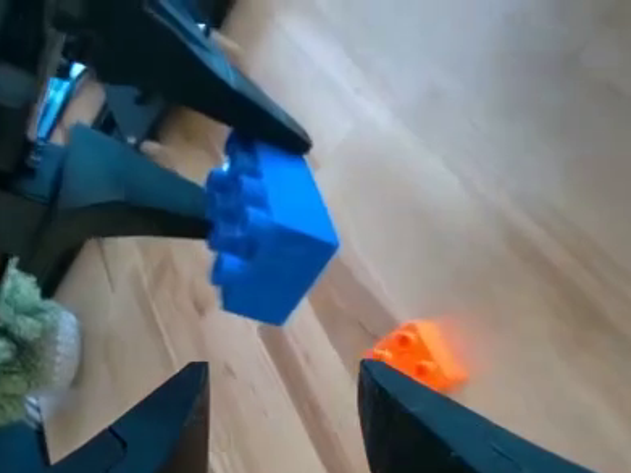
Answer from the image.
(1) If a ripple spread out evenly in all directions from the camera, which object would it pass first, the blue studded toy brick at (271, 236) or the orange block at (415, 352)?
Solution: the blue studded toy brick
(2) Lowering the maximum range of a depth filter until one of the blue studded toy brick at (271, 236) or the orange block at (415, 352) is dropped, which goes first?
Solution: the orange block
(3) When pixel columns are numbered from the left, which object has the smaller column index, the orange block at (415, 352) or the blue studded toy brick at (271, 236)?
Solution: the blue studded toy brick
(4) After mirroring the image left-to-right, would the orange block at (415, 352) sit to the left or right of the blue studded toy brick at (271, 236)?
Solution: left
